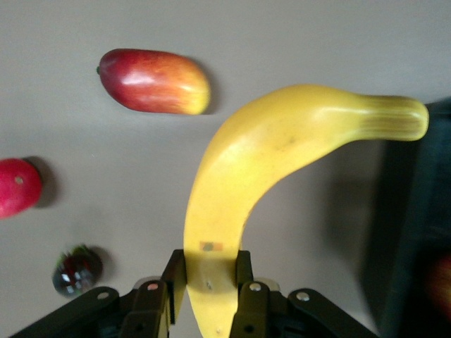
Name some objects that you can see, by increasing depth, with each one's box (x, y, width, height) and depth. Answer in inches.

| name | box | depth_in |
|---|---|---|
| red apple | [98, 49, 112, 66] | 10.5 |
| red apple | [0, 158, 42, 61] | 13.1 |

